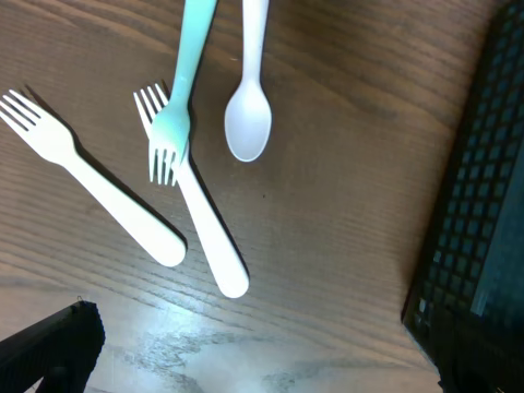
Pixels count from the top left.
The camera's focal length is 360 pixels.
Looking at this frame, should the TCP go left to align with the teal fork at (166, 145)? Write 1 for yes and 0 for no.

1

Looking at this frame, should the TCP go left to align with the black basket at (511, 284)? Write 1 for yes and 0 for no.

0

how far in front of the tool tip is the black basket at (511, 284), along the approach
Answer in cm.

15 cm.

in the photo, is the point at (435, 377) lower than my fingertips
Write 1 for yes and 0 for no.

1.

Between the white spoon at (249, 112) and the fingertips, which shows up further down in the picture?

In the picture, the fingertips appear further down.

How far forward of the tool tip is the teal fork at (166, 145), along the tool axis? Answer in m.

I'd say 0.16 m.

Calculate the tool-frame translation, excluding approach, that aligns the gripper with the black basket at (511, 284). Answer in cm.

You'd move 20 cm to the right and 11 cm down.

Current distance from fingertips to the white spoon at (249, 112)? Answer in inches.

It measures 7 in.

